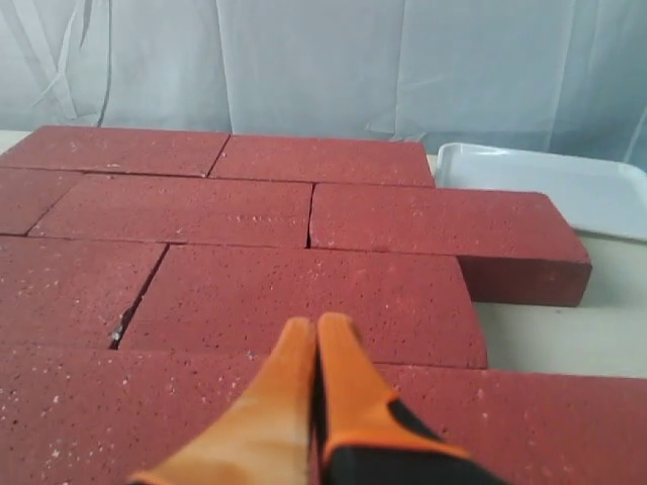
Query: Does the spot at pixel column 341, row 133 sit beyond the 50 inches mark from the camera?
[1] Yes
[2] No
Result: 2
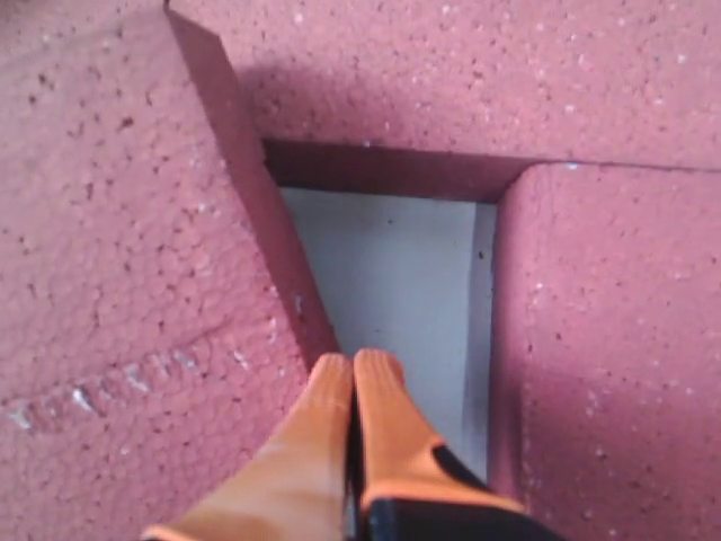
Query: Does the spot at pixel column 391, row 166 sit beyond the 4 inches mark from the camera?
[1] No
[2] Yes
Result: 2
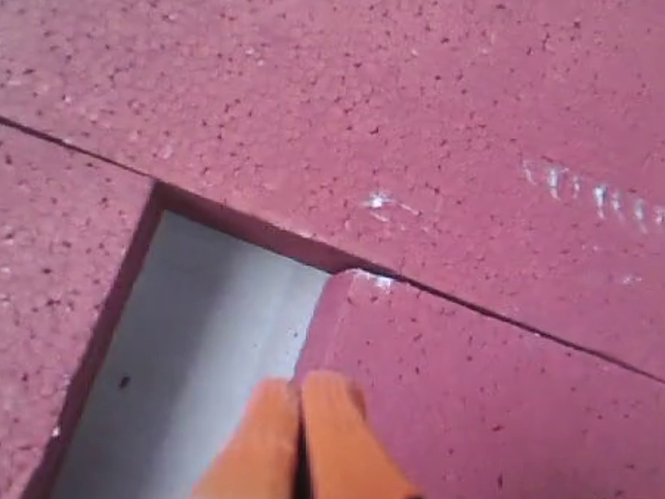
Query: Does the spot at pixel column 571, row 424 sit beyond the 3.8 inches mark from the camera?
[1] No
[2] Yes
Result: 2
